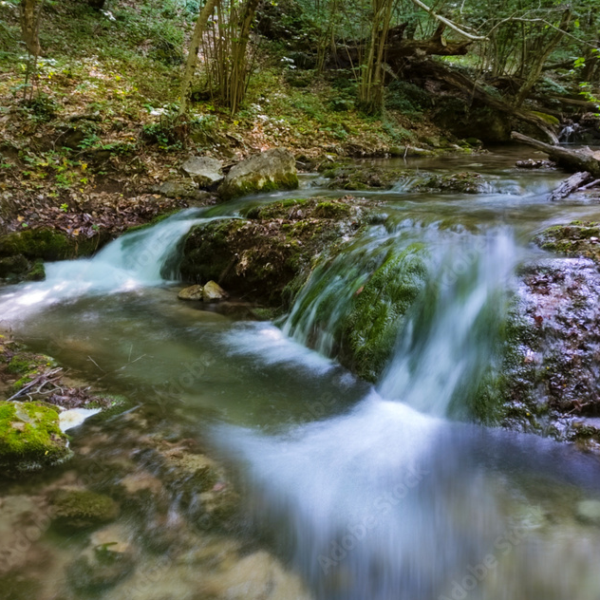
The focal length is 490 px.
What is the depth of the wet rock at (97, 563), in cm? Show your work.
Edges: (103, 528), (103, 590)
True size ~ 29.5 cm
Size in pixels = 590 - 528 = 62 px
Distance = focal length * true size / size in pixels = 490 * 29.5 / 62 = 233.1 cm
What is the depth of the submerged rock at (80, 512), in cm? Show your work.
Edges: (49, 509), (119, 509)
True size ~ 36.7 cm
Size in pixels = 119 - 49 = 70 px
Distance = focal length * true size / size in pixels = 490 * 36.7 / 70 = 256.9 cm
